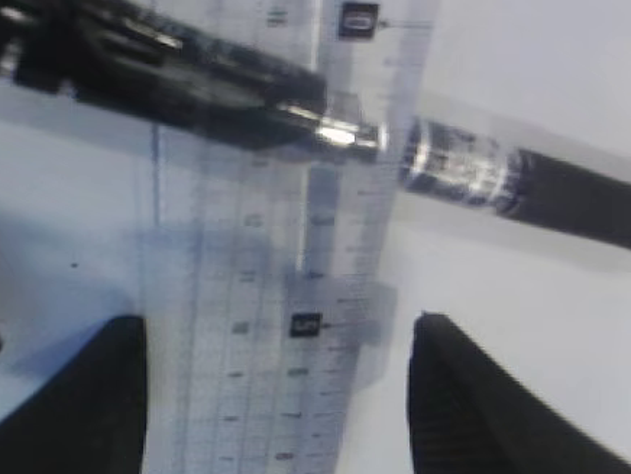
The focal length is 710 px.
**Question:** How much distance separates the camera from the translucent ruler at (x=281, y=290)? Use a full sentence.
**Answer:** The picture puts the translucent ruler at (x=281, y=290) at a depth of 118 mm.

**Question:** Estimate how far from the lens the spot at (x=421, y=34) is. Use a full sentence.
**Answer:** The estimated depth of the spot at (x=421, y=34) from the camera is 104 mm.

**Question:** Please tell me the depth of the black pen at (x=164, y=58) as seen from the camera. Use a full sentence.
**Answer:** The black pen at (x=164, y=58) sits 89 mm from the camera.

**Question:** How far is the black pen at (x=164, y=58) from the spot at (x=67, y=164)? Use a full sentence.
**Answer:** Taking depth into account, the black pen at (x=164, y=58) and the spot at (x=67, y=164) are 24 mm apart.

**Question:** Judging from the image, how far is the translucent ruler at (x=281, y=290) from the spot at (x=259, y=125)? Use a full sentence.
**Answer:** The distance of the translucent ruler at (x=281, y=290) from the spot at (x=259, y=125) is about 32 mm.

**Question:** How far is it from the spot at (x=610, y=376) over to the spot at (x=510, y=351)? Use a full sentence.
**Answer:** The distance of the spot at (x=610, y=376) from the spot at (x=510, y=351) is about 25 mm.

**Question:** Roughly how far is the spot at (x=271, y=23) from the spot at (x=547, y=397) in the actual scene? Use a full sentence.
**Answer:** A string stretched from the spot at (x=271, y=23) to the spot at (x=547, y=397) would measure 96 mm.

